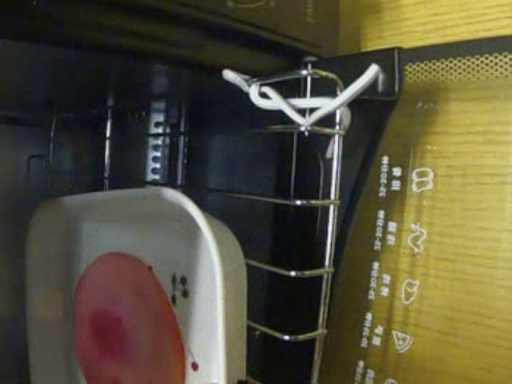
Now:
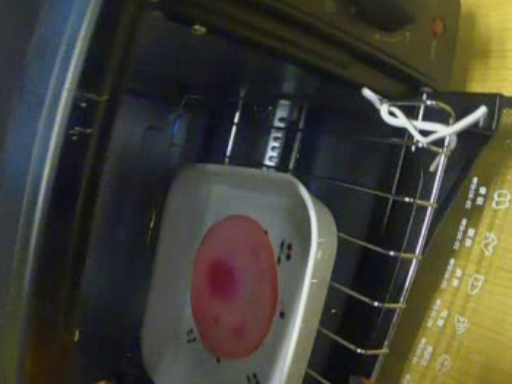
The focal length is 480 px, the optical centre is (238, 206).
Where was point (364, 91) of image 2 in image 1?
[226, 73]
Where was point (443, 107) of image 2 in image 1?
[329, 76]
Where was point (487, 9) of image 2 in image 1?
out of view
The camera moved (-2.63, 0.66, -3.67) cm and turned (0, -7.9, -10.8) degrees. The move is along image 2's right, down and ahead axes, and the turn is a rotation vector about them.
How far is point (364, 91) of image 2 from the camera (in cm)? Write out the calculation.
In image 1: (226, 73)
Lens distortion: too large to triangulate
Estimated depth: about 19.1 cm
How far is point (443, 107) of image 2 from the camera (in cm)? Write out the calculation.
In image 1: (329, 76)
Lens distortion: too large to triangulate
Estimated depth: about 17.9 cm
